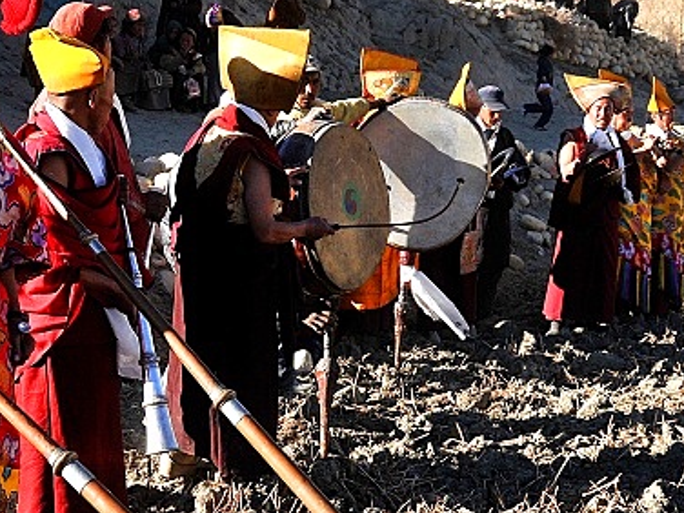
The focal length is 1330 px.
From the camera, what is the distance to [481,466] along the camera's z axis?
5.23m

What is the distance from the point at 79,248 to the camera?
4.07m

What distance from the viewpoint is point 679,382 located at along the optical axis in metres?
6.86

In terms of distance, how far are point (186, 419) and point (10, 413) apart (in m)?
2.21

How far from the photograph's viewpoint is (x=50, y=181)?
3.97 m

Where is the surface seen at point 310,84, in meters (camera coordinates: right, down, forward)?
(-0.17, -0.88, 6.96)

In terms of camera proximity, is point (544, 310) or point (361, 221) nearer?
point (361, 221)

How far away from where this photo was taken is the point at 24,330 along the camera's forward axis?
13.7 ft

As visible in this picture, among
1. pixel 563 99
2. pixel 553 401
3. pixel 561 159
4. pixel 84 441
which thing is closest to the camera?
pixel 84 441

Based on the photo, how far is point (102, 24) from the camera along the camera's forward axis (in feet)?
13.5

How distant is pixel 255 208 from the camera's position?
4593 millimetres

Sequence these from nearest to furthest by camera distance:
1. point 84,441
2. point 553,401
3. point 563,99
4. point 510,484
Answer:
1. point 84,441
2. point 510,484
3. point 553,401
4. point 563,99

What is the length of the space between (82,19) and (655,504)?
2.56m

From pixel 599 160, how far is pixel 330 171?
136 inches

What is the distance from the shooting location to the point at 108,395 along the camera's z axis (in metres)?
4.24

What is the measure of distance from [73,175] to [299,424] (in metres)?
2.21

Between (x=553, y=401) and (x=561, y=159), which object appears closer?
(x=553, y=401)

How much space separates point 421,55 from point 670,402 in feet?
47.8

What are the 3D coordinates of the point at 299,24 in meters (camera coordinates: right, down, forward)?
(-0.23, -1.19, 6.96)

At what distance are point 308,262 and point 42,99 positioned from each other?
5.05 feet

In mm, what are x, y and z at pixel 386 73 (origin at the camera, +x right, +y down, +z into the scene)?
(222, -932, 6946)

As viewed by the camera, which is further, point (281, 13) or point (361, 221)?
point (281, 13)

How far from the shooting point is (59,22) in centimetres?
408
